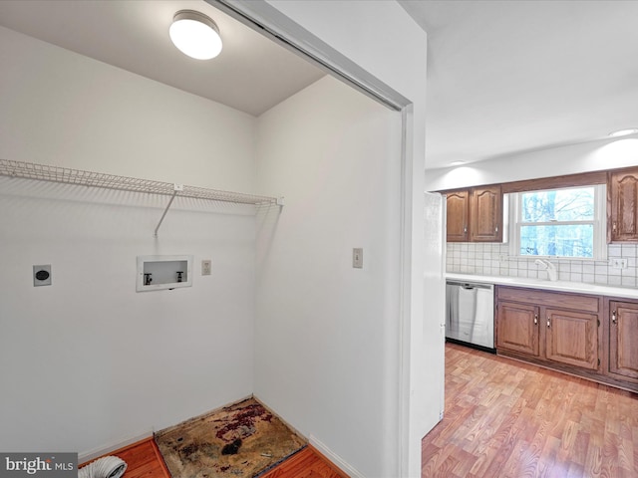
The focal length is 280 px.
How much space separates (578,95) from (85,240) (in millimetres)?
3435

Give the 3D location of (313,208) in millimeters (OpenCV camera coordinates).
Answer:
(-36, -201, 1862)

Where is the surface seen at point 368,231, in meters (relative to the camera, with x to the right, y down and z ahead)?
(0.27, -0.04, 1.53)

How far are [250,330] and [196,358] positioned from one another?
1.48ft

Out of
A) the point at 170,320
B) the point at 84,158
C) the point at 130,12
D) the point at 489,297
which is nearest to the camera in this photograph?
the point at 130,12

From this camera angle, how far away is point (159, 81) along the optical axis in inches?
75.0

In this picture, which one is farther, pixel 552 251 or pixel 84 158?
pixel 552 251

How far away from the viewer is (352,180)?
1.62 meters

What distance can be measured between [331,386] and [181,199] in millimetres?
1605

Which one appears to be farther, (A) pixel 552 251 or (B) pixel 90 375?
(A) pixel 552 251

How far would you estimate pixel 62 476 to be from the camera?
147 cm

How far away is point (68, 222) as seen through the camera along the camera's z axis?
1.61 m

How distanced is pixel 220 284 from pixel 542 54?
255cm

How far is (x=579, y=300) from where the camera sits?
2.79 meters

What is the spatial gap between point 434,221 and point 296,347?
4.36 feet

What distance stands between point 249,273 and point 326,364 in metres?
1.02

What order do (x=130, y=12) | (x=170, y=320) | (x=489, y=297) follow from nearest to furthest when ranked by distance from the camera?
(x=130, y=12)
(x=170, y=320)
(x=489, y=297)

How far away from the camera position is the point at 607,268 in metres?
3.04

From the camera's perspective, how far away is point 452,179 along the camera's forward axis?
4.05m

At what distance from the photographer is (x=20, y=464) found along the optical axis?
56.3 inches

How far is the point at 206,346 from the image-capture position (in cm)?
213

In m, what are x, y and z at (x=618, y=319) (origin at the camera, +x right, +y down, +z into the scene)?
(2.75, 0.74, 2.59)

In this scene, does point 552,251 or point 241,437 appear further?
point 552,251
